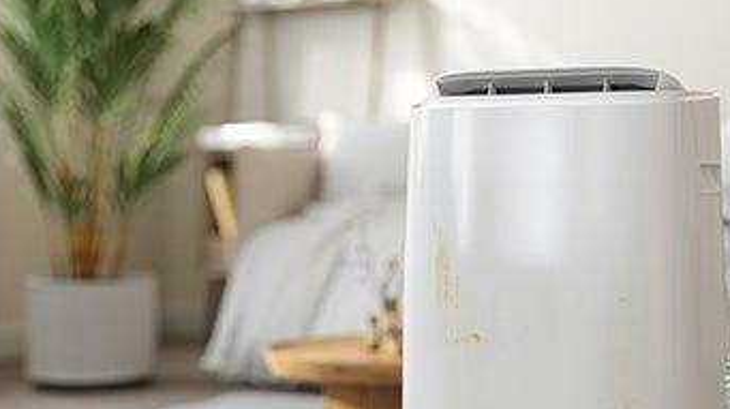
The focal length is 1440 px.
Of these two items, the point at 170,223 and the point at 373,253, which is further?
the point at 170,223

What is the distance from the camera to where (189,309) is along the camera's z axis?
5.11 m

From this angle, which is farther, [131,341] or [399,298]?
[131,341]

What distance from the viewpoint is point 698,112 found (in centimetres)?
162

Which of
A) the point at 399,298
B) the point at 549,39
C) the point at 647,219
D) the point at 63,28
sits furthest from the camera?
the point at 549,39

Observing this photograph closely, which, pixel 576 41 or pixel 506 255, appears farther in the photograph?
pixel 576 41

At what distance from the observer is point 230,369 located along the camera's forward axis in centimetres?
379

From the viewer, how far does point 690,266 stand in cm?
158

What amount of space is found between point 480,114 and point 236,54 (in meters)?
3.52

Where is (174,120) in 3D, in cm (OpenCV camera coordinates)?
(-50, -22, 392)

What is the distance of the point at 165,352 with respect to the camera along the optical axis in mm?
4647

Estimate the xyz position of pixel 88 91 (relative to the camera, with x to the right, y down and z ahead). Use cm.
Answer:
(-72, -29, 388)

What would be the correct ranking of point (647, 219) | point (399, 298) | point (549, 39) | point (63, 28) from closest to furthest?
point (647, 219), point (399, 298), point (63, 28), point (549, 39)

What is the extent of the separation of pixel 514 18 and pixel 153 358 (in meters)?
1.58

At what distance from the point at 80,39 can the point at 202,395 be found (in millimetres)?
963

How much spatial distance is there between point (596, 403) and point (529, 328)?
114 millimetres

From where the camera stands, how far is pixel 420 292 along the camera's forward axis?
171 cm

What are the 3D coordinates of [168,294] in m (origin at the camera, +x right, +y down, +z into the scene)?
(-0.69, 0.32, 5.16)

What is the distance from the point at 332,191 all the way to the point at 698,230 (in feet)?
8.43

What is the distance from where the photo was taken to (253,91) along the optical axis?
507 centimetres

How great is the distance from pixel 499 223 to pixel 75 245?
2.41 meters

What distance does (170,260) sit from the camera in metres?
5.16

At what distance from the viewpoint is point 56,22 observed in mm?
3789
